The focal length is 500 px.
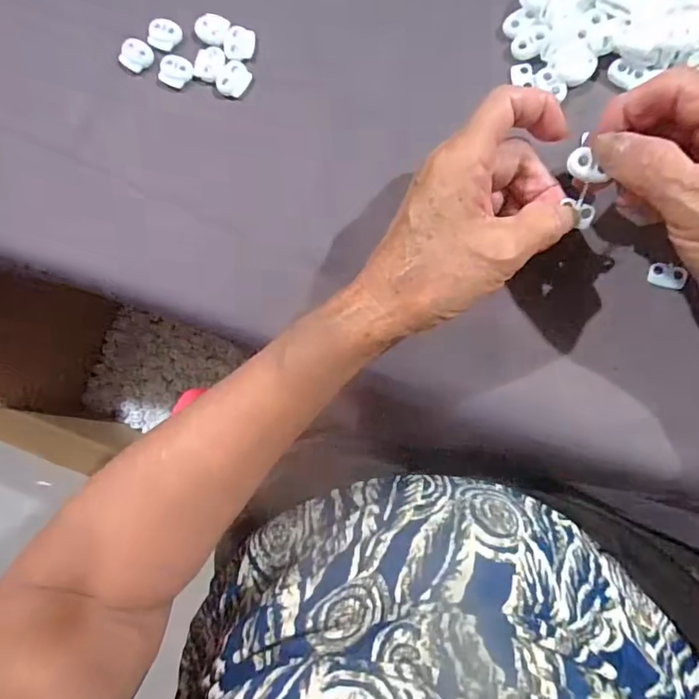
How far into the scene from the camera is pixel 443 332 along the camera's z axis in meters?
0.285

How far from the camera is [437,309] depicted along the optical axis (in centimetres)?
22.5

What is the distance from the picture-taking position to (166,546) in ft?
0.859

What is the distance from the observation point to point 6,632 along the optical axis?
0.223 meters

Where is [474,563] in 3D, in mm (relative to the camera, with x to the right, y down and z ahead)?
(67, 114, 268)

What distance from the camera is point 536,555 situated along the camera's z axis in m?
0.275

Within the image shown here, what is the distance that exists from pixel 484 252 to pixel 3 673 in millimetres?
271

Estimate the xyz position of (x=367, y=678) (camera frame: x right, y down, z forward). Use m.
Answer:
(0.007, 0.133, 0.202)

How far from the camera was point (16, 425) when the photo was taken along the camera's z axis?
2.090 feet

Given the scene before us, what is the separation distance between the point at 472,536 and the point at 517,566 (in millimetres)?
27

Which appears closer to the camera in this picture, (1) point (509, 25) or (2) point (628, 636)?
(2) point (628, 636)

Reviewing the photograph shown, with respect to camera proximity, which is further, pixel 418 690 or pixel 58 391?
pixel 58 391

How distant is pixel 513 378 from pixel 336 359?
10.9 cm

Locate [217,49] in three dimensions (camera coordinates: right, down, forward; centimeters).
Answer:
(-8.4, -19.0, 31.9)

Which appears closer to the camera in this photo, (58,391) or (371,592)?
(371,592)

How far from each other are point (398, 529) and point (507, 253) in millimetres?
168

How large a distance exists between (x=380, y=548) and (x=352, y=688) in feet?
0.294

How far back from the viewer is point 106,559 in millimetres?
247

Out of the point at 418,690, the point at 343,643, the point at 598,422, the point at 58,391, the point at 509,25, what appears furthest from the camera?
the point at 58,391

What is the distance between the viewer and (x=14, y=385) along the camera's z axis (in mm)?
781

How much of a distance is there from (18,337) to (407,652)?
29.64 inches

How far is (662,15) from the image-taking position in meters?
0.276

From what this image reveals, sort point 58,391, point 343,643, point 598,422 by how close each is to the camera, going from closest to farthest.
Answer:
point 343,643, point 598,422, point 58,391
